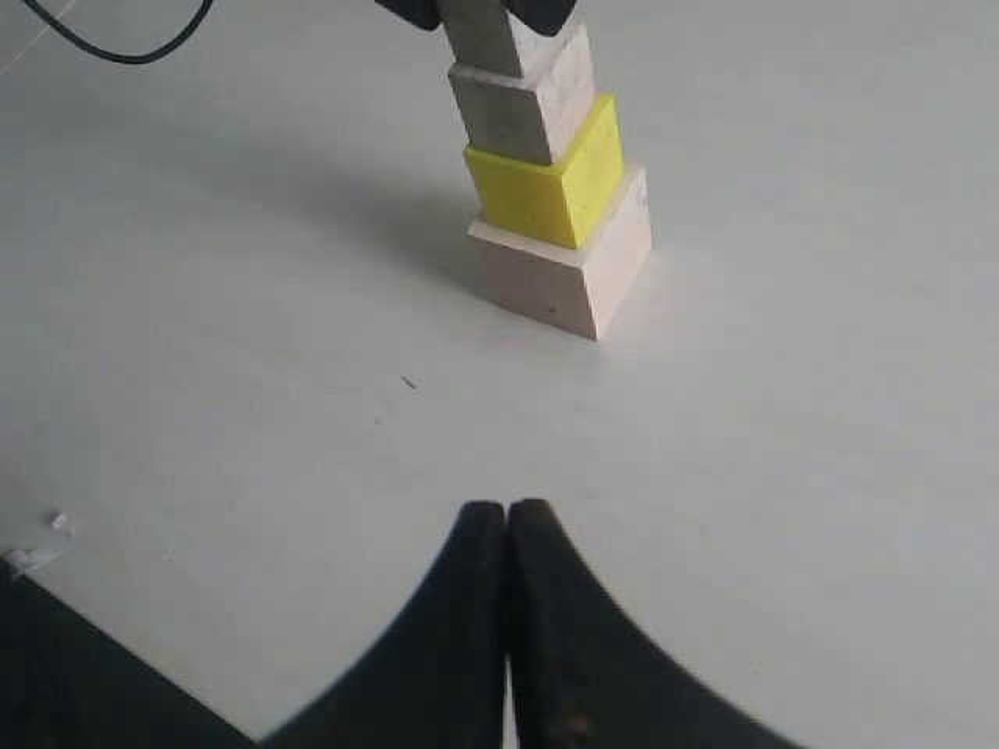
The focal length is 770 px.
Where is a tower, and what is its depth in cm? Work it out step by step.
Location: (562, 266)
Edges: (472, 175), (623, 154)
Size in pixels = √((623 - 472)² + (175 - 154)²) = 152 px
True size ≈ 8.7 cm
Depth = focal length · true size / size in pixels = 770 · 8.7 / 152 = 44.1 cm
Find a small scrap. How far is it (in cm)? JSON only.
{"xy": [39, 546], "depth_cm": 50.7}
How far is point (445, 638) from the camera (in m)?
0.079
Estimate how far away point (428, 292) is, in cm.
54.3
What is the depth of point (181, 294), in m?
0.596
